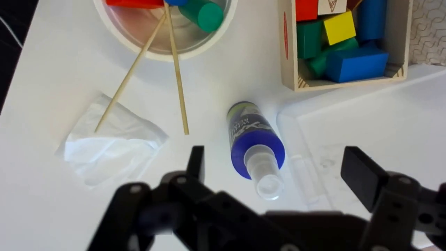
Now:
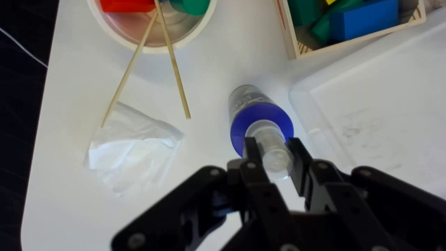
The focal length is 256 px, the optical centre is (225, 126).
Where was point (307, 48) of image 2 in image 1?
[305, 84]
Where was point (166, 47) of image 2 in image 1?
[171, 56]
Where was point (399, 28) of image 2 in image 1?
[385, 81]
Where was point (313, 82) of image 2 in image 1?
[300, 109]
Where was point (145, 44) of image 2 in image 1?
[148, 48]
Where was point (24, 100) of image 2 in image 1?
out of view
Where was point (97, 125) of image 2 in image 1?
[77, 115]
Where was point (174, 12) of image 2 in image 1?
[179, 15]
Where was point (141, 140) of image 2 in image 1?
[125, 139]
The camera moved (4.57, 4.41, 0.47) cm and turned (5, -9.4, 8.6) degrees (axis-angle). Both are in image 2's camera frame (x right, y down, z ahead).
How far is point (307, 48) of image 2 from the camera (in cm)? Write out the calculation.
Match in image 1: (305, 84)
Lens distortion: small
With the camera's turn undone = (305, 84) rotated by (-5, 9.4, -8.6) degrees = (346, 89)
Shift in y = 89 - 48 = 41 px
Pixels from centre = 89 - 126 = -37 px
Depth = (focal length * move down - pixels from centre * move ahead) / shift = (256 * 4.41 - (-37) * 0.47) / 41 = (1128.96 - (-17.39)) / 41 = 1146.35 / 41 = 28.0 cm
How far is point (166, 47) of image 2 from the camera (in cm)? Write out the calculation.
Match in image 1: (171, 56)
Lens distortion: small
With the camera's turn undone = (171, 56) rotated by (-5, 9.4, -8.6) degrees = (206, 86)
Shift in x = 206 - 166 = 40 px
Pixels from centre = 206 - 225 = -19 px
Depth = (focal length * move right - pixels from centre * move ahead) / shift = (256 * 4.57 - (-19) * 0.47) / 40 = (1169.92 - (-8.93)) / 40 = 1178.85 / 40 = 29.5 cm
